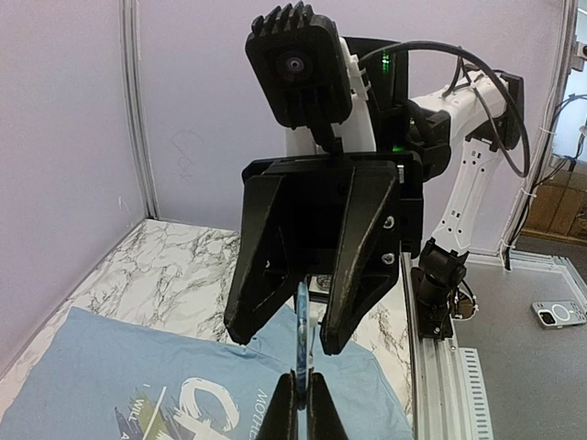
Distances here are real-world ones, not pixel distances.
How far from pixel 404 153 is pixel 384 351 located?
0.425 meters

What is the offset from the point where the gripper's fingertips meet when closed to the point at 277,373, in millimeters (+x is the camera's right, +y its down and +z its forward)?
(-35, 176, 352)

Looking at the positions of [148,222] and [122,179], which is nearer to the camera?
[122,179]

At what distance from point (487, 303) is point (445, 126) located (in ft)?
1.633

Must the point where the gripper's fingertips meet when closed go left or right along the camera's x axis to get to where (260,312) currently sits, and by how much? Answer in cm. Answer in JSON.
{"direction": "left", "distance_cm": 1.8}

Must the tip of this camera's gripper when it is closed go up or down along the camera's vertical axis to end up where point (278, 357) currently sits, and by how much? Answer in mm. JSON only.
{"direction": "down", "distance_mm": 159}

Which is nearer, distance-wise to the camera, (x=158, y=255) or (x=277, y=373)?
(x=277, y=373)

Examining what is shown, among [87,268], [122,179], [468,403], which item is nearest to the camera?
[468,403]

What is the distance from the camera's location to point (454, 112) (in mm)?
277

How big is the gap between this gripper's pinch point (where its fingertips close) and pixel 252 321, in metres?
0.040

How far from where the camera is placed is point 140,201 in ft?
2.703

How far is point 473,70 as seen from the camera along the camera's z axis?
338 mm

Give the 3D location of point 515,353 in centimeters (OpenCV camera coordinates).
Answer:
(41.3, 24.3, 45.9)

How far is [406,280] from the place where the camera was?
63.9 cm

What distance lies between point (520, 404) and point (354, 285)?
0.517 m

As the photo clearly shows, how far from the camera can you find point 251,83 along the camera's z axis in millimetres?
647

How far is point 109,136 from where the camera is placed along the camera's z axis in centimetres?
65.3

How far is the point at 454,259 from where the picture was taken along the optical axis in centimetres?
48.1

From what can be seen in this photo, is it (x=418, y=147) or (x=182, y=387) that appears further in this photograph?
(x=182, y=387)

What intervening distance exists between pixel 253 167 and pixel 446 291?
48.1cm

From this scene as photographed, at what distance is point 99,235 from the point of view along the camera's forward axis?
666 mm

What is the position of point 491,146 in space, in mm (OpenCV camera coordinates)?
(291, -121, 397)

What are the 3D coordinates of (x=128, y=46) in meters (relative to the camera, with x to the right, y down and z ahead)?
(-0.433, -0.458, 0.614)

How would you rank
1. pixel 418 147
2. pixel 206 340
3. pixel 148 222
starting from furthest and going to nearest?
pixel 148 222 > pixel 206 340 > pixel 418 147

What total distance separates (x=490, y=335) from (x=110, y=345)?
715 millimetres

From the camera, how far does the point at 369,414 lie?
15.04 inches

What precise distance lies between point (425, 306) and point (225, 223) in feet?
1.871
